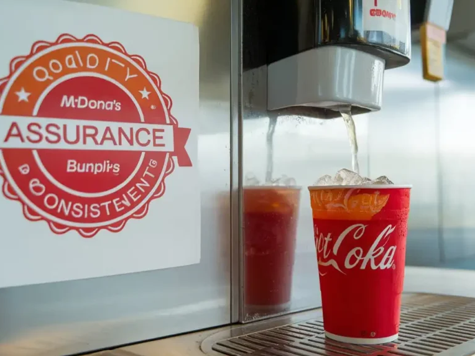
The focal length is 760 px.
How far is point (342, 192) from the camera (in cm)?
65.2
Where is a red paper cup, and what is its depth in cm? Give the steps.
Pixel: (361, 259)
Edges: (360, 186), (362, 343)
Apparent size = √((362 - 360)² + (343 - 186)²) = 157 px
Real size ≈ 13.6 cm
Depth = focal length · real size / apparent size = 760 · 13.6 / 157 = 65.8 cm
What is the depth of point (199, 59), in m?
0.728
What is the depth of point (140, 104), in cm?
68.2
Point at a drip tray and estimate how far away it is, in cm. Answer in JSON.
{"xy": [416, 332], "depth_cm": 69.8}
